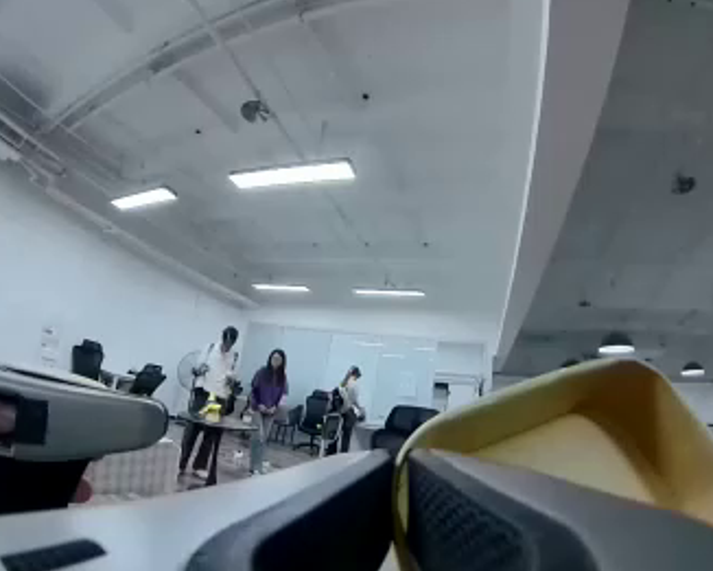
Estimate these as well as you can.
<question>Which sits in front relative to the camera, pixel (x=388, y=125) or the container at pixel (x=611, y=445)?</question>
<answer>The container at pixel (x=611, y=445)</answer>
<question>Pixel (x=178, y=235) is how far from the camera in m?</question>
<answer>5.17 m</answer>
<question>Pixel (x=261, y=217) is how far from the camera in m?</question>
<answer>4.93 m</answer>
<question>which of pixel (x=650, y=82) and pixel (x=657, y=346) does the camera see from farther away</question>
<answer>Pixel (x=657, y=346)</answer>
